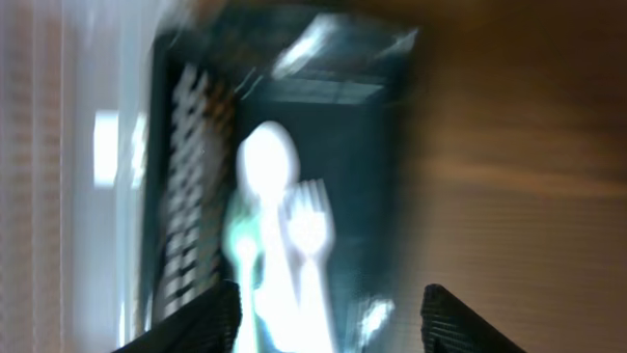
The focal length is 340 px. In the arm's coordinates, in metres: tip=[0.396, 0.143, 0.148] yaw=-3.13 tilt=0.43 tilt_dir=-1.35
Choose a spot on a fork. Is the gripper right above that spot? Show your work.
Fork: pixel (309, 226)
Where the gripper would land: (350, 229)
Error right in the picture: about -0.030 m
Error up in the picture: about 0.002 m
Picture right, in the arm's axes = (cos(yaw), sin(yaw)) = (cos(-3.13), sin(-3.13)) = (-1.000, -0.012)
Picture up, in the arm's axes = (-sin(yaw), cos(yaw)) = (0.012, -1.000)
Move = error right * picture right + error up * picture up = -0.030 * (-1.000, -0.012) + 0.002 * (0.012, -1.000) = (0.030, -0.002) m
Goal = tip + move = (0.396, 0.143) + (0.030, -0.002) = (0.426, 0.141) m
Distance to move = sqrt(0.030^2 + (-0.002)^2) = 0.030 m
Lined up (within 0.02 m)? 0.030 >= 0.02, so no
